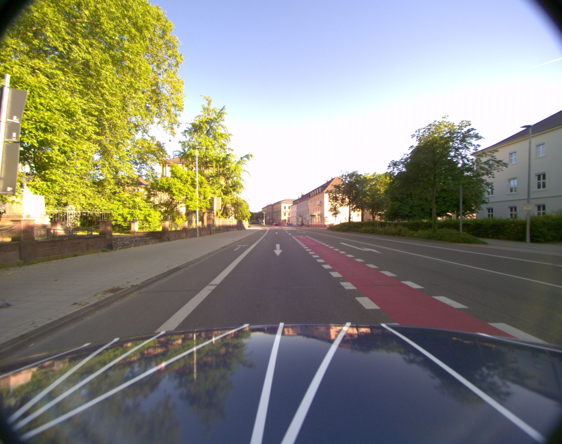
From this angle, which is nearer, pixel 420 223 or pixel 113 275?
pixel 113 275

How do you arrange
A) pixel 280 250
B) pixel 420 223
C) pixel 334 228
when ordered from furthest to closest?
1. pixel 334 228
2. pixel 420 223
3. pixel 280 250

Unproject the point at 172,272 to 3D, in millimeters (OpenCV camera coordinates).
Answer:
(-3599, 1573, 6457)

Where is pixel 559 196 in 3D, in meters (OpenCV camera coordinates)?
(33.97, -3.41, 24.20)

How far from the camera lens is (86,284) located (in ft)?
16.7

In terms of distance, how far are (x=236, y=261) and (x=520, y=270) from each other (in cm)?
1003

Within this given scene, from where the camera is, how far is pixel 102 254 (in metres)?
9.12

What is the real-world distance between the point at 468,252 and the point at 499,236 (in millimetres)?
10663

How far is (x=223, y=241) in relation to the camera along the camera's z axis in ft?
54.0

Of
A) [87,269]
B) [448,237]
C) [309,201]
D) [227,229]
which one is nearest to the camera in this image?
[87,269]

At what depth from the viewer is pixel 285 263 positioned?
7.82m

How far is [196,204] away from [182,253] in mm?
8533

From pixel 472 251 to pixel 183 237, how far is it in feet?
64.7

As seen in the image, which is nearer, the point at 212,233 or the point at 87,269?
the point at 87,269

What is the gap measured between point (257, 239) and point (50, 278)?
14668 millimetres

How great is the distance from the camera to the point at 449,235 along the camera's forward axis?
1525cm

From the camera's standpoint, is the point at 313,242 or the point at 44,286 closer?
the point at 44,286

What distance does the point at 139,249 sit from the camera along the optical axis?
11.1m

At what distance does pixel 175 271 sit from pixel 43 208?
41.8 feet

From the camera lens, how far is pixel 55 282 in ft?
17.1

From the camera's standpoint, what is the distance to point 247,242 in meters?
16.8

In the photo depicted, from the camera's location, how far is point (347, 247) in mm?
12212

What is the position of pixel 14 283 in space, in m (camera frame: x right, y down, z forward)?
(-6.81, 1.52, 5.03)
